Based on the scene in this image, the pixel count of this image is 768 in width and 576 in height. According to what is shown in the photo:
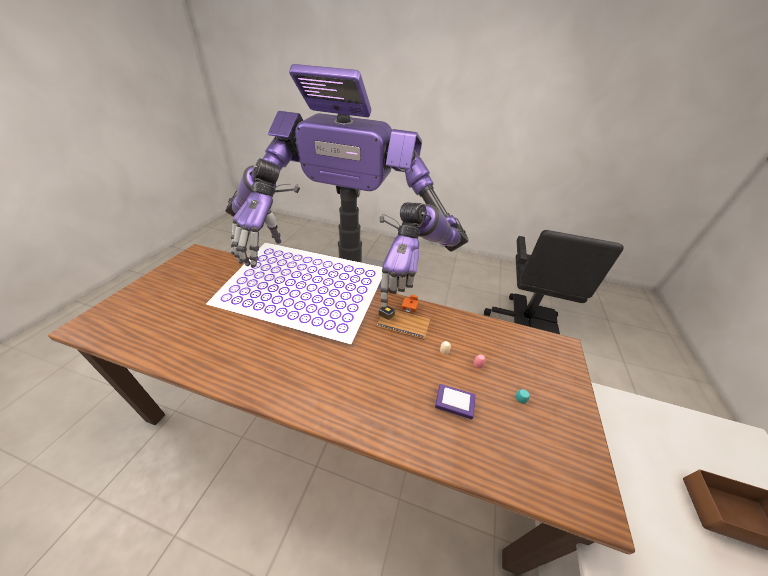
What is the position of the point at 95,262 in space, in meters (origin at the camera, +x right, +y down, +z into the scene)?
(-2.365, -0.209, 2.421)

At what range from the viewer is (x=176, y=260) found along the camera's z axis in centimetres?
160.3

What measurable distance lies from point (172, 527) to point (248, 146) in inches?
131.24

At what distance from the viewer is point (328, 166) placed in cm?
165.6

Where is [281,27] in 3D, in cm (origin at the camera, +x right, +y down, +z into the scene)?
(-87.0, -221.0, 250.6)

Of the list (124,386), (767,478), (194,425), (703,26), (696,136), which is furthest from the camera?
(696,136)

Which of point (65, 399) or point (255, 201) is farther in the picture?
point (65, 399)

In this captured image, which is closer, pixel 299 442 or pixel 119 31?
pixel 299 442

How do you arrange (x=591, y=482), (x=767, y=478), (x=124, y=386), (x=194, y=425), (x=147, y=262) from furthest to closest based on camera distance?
(x=147, y=262) → (x=194, y=425) → (x=124, y=386) → (x=767, y=478) → (x=591, y=482)

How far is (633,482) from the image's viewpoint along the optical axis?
1009mm

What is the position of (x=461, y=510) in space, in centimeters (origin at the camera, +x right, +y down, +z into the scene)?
(37.3, 107.0, 142.0)

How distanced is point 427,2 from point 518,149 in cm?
127.1

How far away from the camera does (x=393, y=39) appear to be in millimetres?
2324

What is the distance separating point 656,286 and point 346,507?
10.872 feet

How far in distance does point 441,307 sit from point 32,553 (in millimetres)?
2018

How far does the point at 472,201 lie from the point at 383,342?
2.148 metres

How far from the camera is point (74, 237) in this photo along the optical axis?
7.382 ft

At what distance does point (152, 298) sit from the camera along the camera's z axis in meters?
1.368

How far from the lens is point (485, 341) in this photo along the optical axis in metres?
1.277

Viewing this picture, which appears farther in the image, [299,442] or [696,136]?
[696,136]

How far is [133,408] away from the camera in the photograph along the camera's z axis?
1.558m

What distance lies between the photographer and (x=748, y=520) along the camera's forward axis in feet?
3.080

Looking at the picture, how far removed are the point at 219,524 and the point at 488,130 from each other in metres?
3.119
